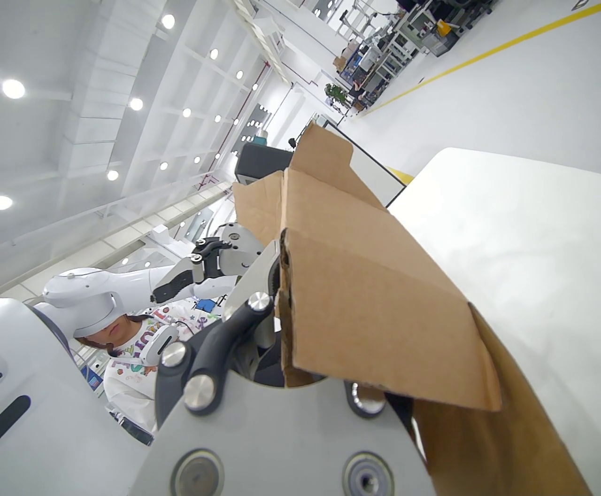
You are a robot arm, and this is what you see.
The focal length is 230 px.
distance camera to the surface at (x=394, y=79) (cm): 377
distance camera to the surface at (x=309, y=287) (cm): 7
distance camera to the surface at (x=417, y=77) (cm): 287
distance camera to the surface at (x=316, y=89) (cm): 498
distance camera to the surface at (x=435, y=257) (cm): 34
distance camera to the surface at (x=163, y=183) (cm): 548
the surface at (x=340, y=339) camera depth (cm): 6
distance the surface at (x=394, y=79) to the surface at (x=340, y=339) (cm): 486
